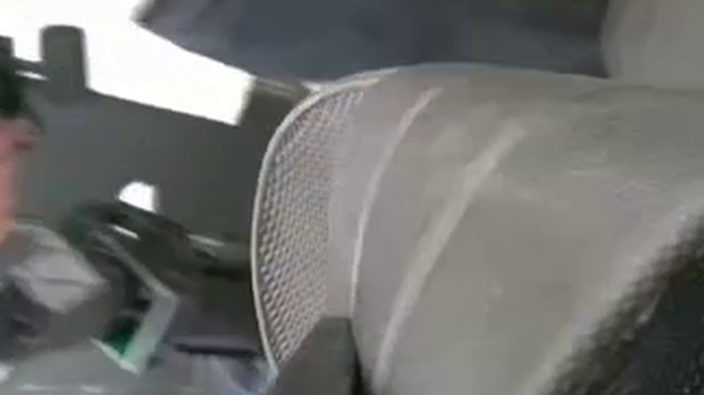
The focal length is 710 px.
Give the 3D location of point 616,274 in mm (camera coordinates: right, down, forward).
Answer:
(23, 7, 63)

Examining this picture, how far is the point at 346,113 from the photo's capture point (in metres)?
0.14

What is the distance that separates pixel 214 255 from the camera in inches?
16.62

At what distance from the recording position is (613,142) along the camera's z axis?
76 mm

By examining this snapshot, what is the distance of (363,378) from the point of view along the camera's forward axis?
0.09 meters

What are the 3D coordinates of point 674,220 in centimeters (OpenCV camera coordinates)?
(2.8, 0.2, 6.3)

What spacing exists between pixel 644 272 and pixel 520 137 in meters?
0.03

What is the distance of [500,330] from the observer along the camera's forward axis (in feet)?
0.23

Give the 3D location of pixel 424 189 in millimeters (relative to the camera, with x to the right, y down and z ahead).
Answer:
(10, -1, 99)

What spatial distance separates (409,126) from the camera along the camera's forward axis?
11.3cm

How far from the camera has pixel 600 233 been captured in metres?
0.07

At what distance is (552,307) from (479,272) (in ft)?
0.04

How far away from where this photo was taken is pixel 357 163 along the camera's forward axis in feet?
0.42

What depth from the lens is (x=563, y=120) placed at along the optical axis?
8.5 cm
